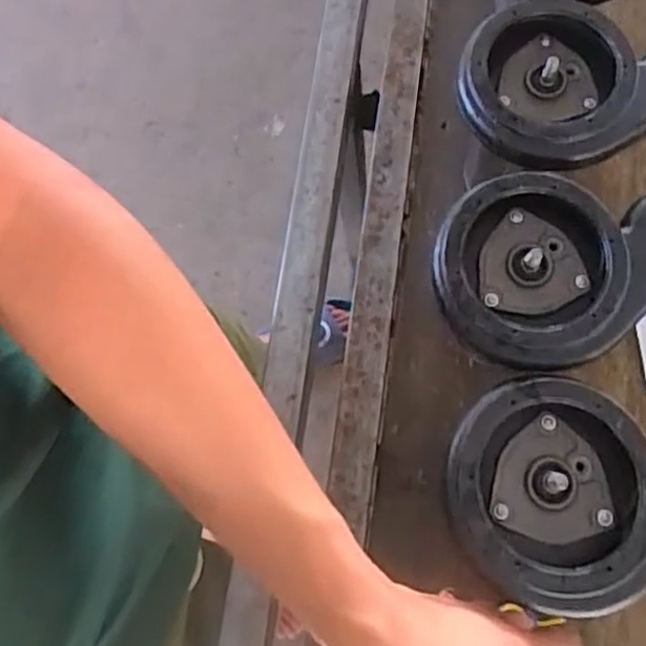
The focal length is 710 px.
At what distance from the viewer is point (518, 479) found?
421mm

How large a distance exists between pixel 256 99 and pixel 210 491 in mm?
1277

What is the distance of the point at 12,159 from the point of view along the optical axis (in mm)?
275

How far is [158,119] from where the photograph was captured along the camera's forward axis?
1518mm

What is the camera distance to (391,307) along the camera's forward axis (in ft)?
2.000

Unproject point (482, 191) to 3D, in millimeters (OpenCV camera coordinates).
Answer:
(100, -83, 430)

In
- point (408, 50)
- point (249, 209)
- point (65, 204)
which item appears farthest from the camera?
point (249, 209)

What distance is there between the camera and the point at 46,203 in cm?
28.2

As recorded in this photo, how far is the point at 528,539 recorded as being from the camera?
16.22 inches

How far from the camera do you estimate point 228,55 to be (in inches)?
58.39

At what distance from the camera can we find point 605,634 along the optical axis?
1.822ft

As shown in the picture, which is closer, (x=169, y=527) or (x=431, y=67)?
(x=169, y=527)

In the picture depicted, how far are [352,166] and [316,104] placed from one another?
0.941ft

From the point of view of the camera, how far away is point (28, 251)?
28.5 cm

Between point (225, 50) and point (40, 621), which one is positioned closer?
point (40, 621)

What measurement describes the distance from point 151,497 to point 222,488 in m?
0.136

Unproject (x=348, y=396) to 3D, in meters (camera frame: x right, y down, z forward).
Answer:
(0.022, 0.058, 0.599)

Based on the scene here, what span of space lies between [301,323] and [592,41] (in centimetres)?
32.1

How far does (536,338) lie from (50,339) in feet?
0.859

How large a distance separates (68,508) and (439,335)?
349mm

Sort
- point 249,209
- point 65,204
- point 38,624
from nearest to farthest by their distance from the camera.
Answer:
point 65,204
point 38,624
point 249,209

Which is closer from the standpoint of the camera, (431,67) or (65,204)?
(65,204)

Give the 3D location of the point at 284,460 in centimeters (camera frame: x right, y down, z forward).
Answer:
(-1.7, 6.1, 34.0)
